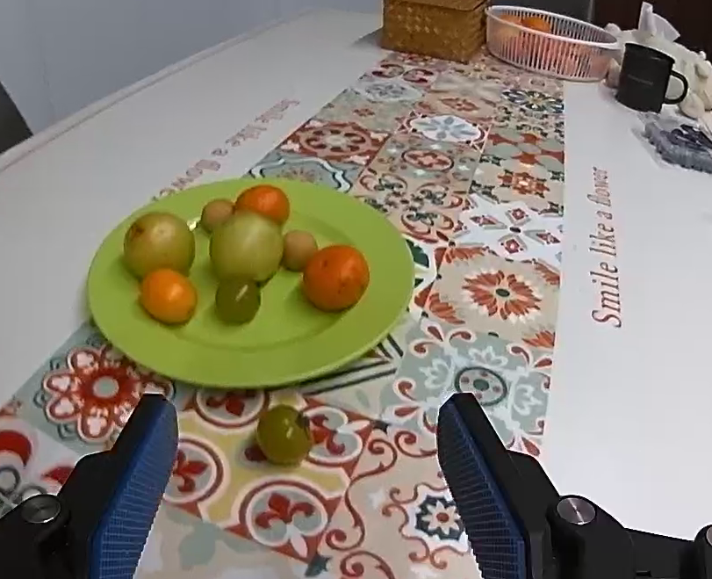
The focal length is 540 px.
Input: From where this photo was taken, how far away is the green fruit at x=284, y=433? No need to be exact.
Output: about 10 inches
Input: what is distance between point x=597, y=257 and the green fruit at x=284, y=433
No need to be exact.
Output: about 12 inches
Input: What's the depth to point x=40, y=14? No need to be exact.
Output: about 37 inches
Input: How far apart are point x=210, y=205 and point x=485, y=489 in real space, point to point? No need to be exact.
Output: about 14 inches
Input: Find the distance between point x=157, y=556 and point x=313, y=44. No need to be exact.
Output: about 34 inches
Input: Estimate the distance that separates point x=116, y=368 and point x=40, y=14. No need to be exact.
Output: about 43 inches
